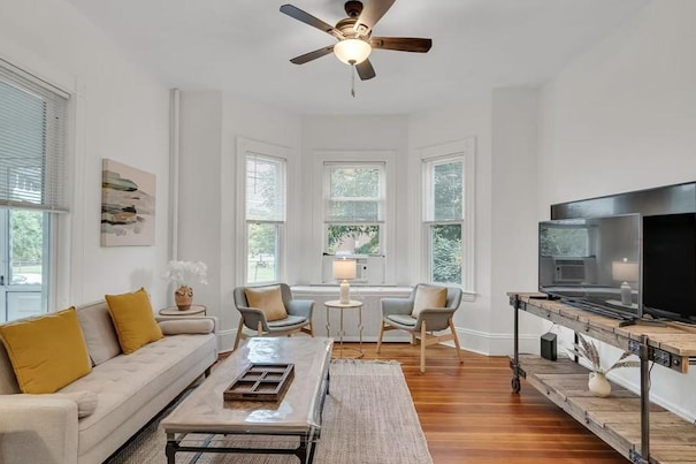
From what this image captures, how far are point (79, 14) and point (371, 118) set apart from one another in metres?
3.32

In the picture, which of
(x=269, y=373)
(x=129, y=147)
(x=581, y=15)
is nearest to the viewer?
(x=269, y=373)

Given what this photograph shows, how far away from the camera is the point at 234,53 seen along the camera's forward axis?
3.77 m

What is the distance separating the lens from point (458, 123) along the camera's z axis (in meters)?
4.98

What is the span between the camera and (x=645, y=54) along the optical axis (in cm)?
299

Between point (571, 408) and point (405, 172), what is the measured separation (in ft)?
11.2

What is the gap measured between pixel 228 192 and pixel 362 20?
2749 mm

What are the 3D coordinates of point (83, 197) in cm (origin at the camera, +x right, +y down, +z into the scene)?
(-204, -27, 318)

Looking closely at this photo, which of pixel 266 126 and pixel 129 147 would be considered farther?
pixel 266 126

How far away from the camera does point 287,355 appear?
2.91 m

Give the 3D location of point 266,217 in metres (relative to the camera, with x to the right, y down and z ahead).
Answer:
(-1.02, -0.19, 5.19)

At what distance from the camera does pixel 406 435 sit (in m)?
2.69

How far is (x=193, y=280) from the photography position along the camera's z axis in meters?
4.58

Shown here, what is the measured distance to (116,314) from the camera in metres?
3.01

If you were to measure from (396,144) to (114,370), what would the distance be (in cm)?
409

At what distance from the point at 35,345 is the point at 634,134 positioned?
13.5 feet

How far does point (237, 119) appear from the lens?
4.84 meters

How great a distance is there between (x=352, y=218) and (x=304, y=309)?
4.80ft

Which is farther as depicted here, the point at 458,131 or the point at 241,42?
the point at 458,131

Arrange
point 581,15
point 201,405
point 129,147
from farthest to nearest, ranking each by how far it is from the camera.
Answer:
point 129,147, point 581,15, point 201,405

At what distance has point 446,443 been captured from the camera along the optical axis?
8.58 ft

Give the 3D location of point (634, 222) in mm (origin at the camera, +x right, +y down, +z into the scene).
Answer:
(1648, -53, 2407)

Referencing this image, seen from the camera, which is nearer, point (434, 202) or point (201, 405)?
point (201, 405)
